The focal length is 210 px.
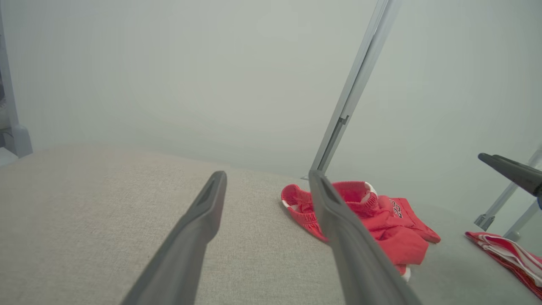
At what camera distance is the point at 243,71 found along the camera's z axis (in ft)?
2.046

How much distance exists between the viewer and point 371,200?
0.304 metres

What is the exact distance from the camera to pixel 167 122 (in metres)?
0.653

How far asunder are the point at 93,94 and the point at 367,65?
32.95 inches

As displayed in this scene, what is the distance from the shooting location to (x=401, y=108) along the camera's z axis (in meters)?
0.739

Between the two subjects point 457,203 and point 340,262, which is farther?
point 457,203

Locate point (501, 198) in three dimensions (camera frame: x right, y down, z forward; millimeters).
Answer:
(1124, 244, 956)

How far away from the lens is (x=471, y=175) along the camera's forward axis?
89.1 centimetres

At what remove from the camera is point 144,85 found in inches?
23.64

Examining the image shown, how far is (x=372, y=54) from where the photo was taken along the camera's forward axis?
65.9 centimetres

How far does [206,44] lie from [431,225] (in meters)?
0.711

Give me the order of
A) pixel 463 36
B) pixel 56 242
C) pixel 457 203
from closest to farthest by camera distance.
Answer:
pixel 56 242 → pixel 463 36 → pixel 457 203

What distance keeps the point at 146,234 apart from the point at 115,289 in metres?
0.063

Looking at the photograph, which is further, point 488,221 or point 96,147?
point 488,221

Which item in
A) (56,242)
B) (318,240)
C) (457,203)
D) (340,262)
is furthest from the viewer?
(457,203)

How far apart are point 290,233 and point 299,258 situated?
0.041 m

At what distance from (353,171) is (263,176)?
0.515 meters

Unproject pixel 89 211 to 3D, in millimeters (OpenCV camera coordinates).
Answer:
(-217, 77, 245)

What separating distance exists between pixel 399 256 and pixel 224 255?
0.734 feet

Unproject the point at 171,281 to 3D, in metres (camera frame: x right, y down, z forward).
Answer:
(-0.027, 0.037, 0.057)

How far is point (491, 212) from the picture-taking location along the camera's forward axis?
98.6 centimetres

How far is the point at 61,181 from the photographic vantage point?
11.09 inches

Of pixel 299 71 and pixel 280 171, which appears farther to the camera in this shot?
pixel 280 171
